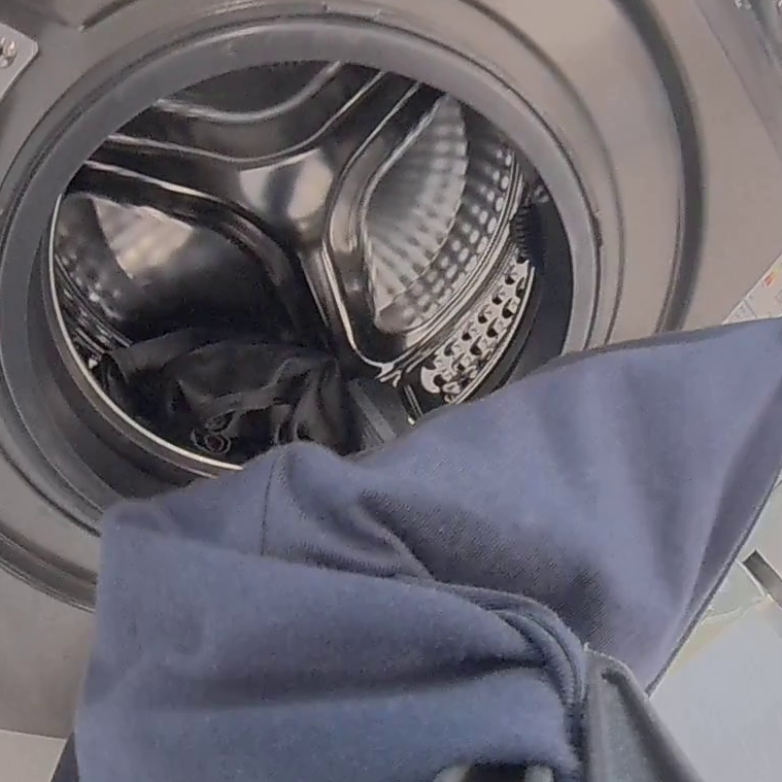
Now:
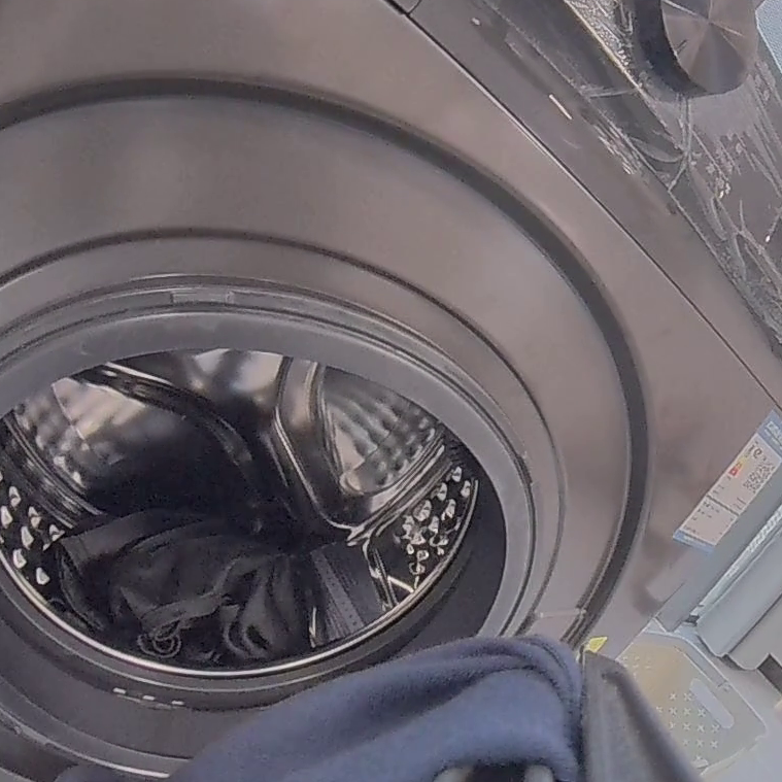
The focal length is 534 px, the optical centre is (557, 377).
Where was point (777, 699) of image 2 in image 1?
[761, 595]
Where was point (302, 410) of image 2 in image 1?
[349, 235]
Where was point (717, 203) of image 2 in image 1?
[778, 7]
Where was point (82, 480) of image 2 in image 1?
[118, 314]
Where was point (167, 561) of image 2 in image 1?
[220, 361]
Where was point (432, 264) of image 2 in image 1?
[539, 16]
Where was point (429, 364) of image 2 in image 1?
[528, 105]
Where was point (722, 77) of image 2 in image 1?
out of view
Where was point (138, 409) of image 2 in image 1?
[184, 236]
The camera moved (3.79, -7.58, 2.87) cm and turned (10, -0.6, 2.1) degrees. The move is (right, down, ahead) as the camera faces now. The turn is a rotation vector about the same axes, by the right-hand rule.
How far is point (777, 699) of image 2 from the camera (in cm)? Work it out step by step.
Match in image 1: (761, 595)
Lens distortion: too large to triangulate
Depth ~ 192.0 cm
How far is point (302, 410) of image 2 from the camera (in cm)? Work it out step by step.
Match in image 1: (349, 235)
Lens distortion: too large to triangulate
Depth ~ 49.0 cm
